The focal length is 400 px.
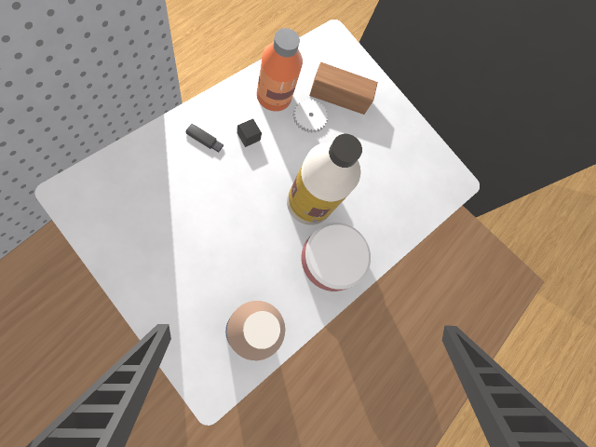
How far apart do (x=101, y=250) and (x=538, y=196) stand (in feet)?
4.871

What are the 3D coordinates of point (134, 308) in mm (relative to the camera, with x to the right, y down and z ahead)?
(-192, 100, 464)

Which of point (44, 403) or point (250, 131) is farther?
point (250, 131)

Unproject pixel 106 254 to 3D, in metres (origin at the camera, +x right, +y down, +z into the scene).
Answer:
(-0.229, 0.037, 0.474)

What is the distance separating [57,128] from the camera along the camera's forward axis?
0.834 metres

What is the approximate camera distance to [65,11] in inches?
25.47

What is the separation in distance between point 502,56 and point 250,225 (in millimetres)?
600

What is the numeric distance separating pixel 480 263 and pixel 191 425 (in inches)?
17.12

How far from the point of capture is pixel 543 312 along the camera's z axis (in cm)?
132.5

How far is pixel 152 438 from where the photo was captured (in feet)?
1.424

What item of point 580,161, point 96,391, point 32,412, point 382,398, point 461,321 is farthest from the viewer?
point 580,161

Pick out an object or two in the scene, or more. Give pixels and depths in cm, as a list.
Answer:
- can (335, 257): 49.0 cm
- gear (313, 120): 56.6 cm
- bottle (255, 331): 32.2 cm
- plug (204, 138): 52.5 cm
- block (249, 132): 52.4 cm

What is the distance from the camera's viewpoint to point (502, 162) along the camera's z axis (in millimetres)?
928

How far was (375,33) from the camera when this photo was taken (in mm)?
921

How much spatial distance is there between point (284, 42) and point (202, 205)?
0.222m

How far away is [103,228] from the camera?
0.481 meters

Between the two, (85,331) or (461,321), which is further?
(461,321)

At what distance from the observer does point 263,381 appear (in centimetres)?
47.0
